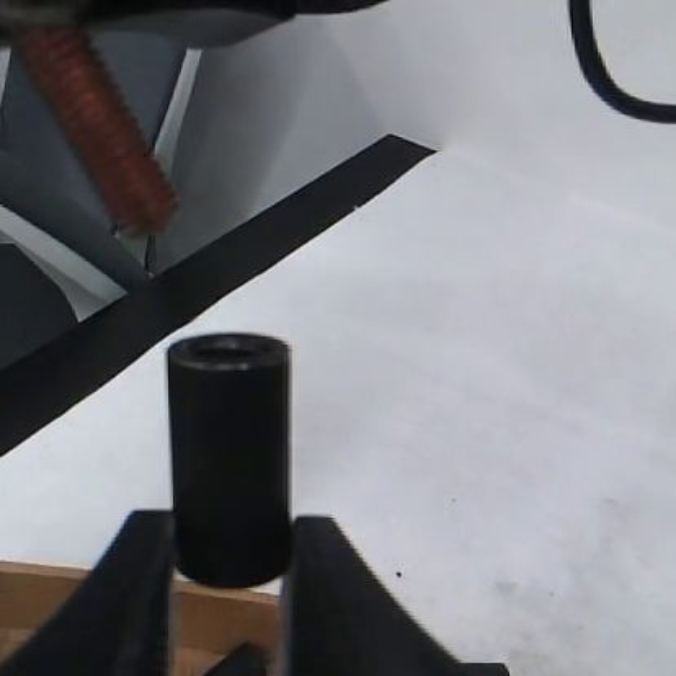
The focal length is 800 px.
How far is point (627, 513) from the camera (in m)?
0.45
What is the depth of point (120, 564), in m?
0.10
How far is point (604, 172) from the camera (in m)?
0.70
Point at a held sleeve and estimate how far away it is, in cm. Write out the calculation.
Pixel: (231, 443)
Endpoints: (228, 333), (228, 588)
Apparent span = 588 - 333 = 255 px
Real span ≈ 3.7 cm
Depth = focal length * real span / apparent span = 800 * 3.7 / 255 = 11.6 cm
